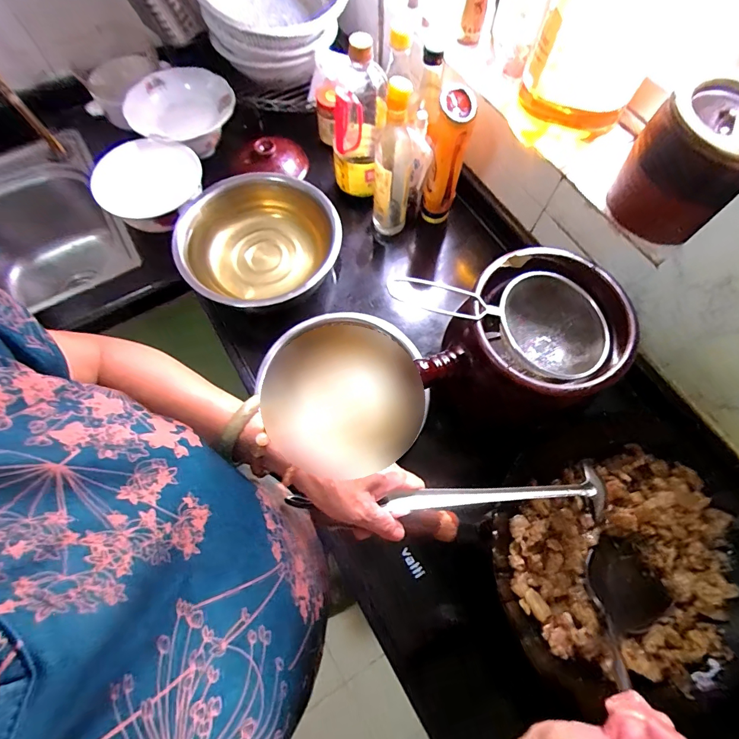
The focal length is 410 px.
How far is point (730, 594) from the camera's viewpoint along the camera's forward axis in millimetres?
475

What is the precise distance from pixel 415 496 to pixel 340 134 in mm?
617

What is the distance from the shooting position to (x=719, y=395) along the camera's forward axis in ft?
1.836

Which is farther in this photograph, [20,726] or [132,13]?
[132,13]

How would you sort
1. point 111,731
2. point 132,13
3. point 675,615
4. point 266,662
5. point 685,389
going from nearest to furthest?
point 111,731 < point 266,662 < point 675,615 < point 685,389 < point 132,13

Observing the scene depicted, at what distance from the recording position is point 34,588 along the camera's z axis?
0.163 metres

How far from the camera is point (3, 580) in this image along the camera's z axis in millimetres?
156

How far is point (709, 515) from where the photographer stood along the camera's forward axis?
1.620 ft

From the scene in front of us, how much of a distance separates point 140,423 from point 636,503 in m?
0.554

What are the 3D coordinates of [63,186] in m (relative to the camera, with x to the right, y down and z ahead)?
(-0.677, -0.405, 0.902)

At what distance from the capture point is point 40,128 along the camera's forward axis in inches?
36.50

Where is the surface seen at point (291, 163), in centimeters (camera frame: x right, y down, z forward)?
(-16.1, -42.5, 84.0)

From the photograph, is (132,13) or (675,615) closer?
(675,615)

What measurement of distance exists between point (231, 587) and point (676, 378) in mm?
659

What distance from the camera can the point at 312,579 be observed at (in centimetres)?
35.7

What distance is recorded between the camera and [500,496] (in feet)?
1.345

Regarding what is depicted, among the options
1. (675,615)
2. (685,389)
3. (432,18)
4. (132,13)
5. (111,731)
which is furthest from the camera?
(132,13)

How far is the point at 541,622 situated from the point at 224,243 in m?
0.722

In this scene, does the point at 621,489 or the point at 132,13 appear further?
the point at 132,13

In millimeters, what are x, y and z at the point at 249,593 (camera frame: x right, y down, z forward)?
(-76, 142, 258)

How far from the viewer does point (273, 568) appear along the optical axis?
29.7cm

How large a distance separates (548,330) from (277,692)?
0.482 meters

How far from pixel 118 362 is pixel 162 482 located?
195 millimetres
